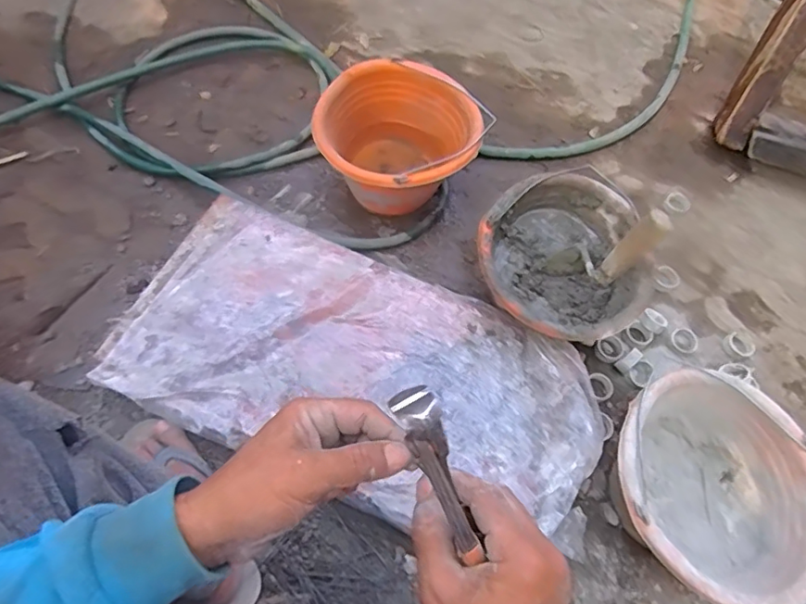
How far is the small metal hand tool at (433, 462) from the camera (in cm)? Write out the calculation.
Opposite edges: (405, 389), (486, 560)
True size parallel to the image plane ≈ 9.6 cm
Size in pixels = √((486 − 405)² + (560 − 389)²) = 189 px
Focal length ≈ 540 px
Depth = focal length × true size ÷ size in pixels = 540 × 9.6 ÷ 189 = 27.4 cm
